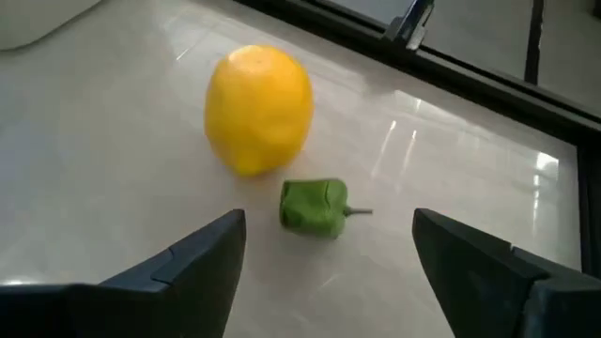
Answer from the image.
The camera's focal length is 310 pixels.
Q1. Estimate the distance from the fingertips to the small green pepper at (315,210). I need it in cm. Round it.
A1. 3 cm

